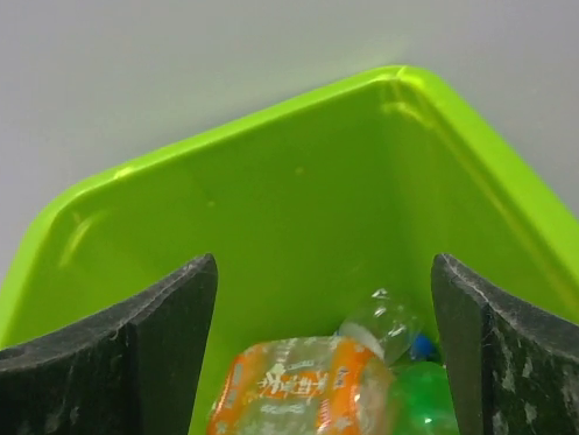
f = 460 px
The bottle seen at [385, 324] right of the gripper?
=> Yes
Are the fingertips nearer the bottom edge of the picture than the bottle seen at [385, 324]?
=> No
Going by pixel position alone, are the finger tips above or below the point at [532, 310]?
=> Above
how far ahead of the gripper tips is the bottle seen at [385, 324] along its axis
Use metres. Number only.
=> 0.115
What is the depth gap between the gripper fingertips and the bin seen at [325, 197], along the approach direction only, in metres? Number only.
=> 0.161
